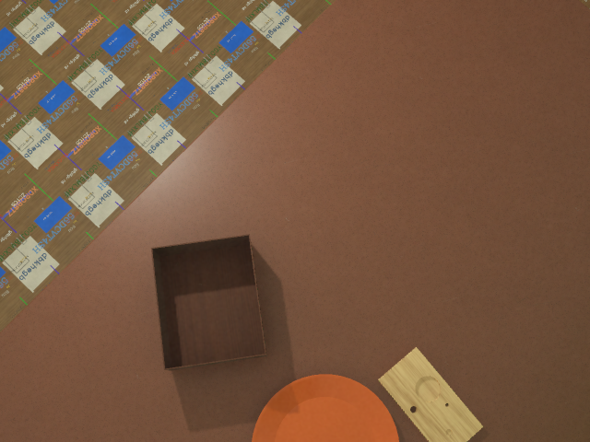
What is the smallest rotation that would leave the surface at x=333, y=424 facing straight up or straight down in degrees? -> 0
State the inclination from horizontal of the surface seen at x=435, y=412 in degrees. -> 0
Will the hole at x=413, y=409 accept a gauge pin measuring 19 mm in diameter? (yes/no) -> no
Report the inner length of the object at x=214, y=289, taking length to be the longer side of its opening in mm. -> 166
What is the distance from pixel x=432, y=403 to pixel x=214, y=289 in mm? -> 356
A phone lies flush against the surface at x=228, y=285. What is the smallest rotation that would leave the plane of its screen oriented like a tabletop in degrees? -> 0
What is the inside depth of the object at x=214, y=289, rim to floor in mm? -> 69
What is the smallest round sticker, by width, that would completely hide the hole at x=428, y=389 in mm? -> 37
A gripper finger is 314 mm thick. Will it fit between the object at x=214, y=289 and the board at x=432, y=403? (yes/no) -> no
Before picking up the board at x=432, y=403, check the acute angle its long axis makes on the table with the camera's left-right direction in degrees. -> 51
